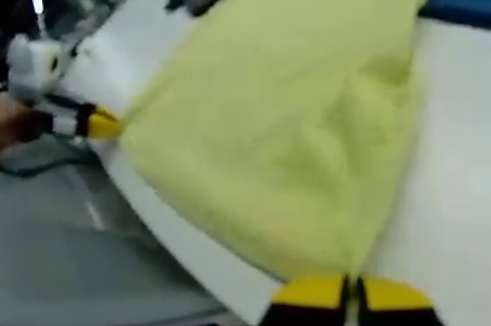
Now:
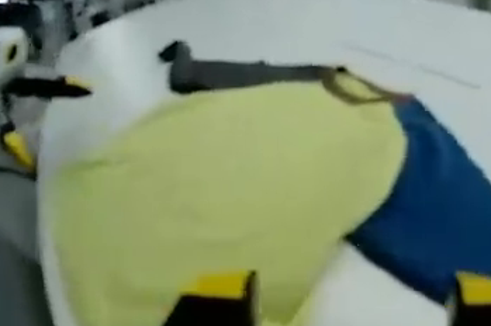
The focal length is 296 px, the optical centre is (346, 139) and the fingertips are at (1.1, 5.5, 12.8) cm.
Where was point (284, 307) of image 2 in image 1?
[395, 73]
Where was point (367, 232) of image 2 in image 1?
[435, 6]
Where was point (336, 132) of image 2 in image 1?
out of view
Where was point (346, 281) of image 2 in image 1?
[438, 40]
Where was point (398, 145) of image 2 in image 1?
out of view
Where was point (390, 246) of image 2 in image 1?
[460, 9]
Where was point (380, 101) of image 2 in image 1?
out of view
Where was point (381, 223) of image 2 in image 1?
out of view
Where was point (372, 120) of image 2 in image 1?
out of view
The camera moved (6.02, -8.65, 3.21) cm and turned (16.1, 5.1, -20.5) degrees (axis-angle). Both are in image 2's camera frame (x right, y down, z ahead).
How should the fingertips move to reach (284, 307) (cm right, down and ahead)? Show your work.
Same point in image 1: (395, 73)
Lens distortion: too large to triangulate
Depth by eye ~ 16.6 cm
Right of the camera ~ -4.0 cm
Down from the camera ~ 10.9 cm
Offset = (right, down, depth) - fingertips = (-4.0, 10.9, 16.6) - (1.1, 5.5, 12.8) = (-5.1, 5.4, 3.8) cm
Would the fingertips close on that exact spot? no
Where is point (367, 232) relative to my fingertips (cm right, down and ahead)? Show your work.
Same point in image 1: (435, 6)
Lens distortion: too large to triangulate
Depth by eye ~ 21.2 cm
Right of the camera ~ 1.6 cm
Down from the camera ~ 7.0 cm
Offset = (right, down, depth) - fingertips = (1.6, 7.0, 21.2) - (1.1, 5.5, 12.8) = (0.5, 1.5, 8.4) cm
Would the fingertips close on that exact spot? no
